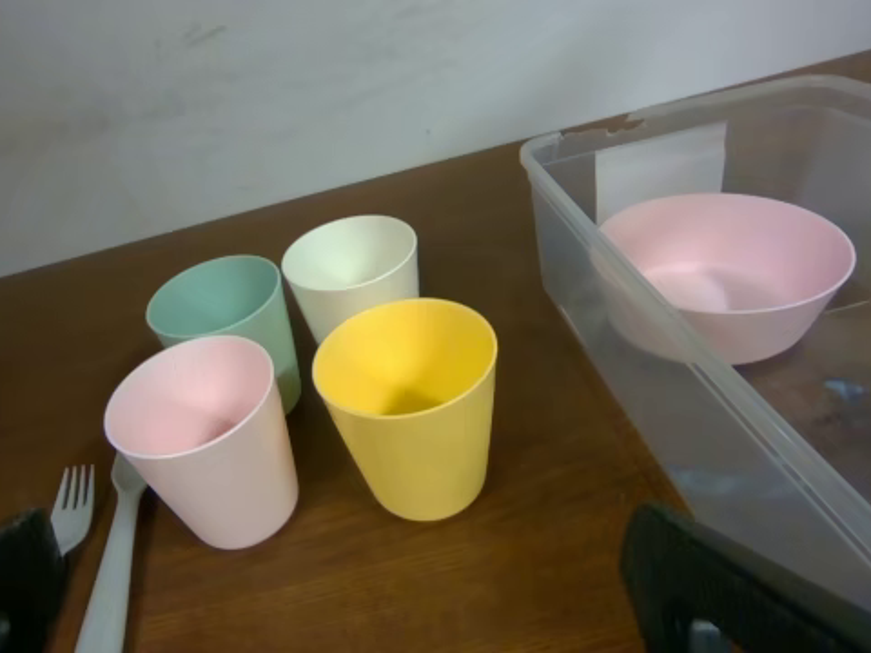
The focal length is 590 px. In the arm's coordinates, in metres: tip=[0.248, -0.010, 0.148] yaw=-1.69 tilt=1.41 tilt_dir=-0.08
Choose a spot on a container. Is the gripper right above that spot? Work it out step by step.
Container: at (784, 436)
Spot straight below the gripper: below the picture
Offset right in the picture: about 0.118 m
Offset up in the picture: about 0.066 m
Picture right, in the arm's axes = (cos(yaw), sin(yaw)) = (cos(-1.69), sin(-1.69)) = (-0.119, -0.993)
Picture up, in the arm's axes = (-sin(yaw), cos(yaw)) = (0.993, -0.119)
Move = offset right * picture right + offset up * picture up = 0.118 * (-0.119, -0.993) + 0.066 * (0.993, -0.119) = (0.051, -0.125) m
New position = tip + move = (0.248, -0.010) + (0.051, -0.125) = (0.299, -0.135) m
Distance to move = sqrt(0.051^2 + (-0.125)^2) = 0.135 m
Lined up (within 0.02 m)? 0.135 >= 0.02, so no
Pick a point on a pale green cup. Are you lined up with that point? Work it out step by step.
Pale green cup: at (224, 300)
Spot straight below the gripper: below the picture
Offset right in the picture: about -0.102 m
Offset up in the picture: about 0.250 m
Picture right, in the arm's axes = (cos(yaw), sin(yaw)) = (cos(-1.69), sin(-1.69)) = (-0.119, -0.993)
Picture up, in the arm's axes = (-sin(yaw), cos(yaw)) = (0.993, -0.119)
Move = offset right * picture right + offset up * picture up = -0.102 * (-0.119, -0.993) + 0.250 * (0.993, -0.119) = (0.260, 0.072) m
New position = tip + move = (0.248, -0.010) + (0.260, 0.072) = (0.508, 0.062) m
Distance to move = sqrt(0.260^2 + 0.072^2) = 0.270 m
Lined up (within 0.02 m)? 0.270 >= 0.02, so no
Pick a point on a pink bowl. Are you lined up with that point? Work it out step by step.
Pink bowl: at (743, 256)
Spot straight below the gripper: below the picture
Offset right in the picture: about 0.212 m
Offset up in the picture: about 0.255 m
Picture right, in the arm's axes = (cos(yaw), sin(yaw)) = (cos(-1.69), sin(-1.69)) = (-0.119, -0.993)
Picture up, in the arm's axes = (-sin(yaw), cos(yaw)) = (0.993, -0.119)
Move = offset right * picture right + offset up * picture up = 0.212 * (-0.119, -0.993) + 0.255 * (0.993, -0.119) = (0.228, -0.241) m
New position = tip + move = (0.248, -0.010) + (0.228, -0.241) = (0.476, -0.251) m
Distance to move = sqrt(0.228^2 + (-0.241)^2) = 0.332 m
Lined up (within 0.02 m)? 0.332 >= 0.02, so no
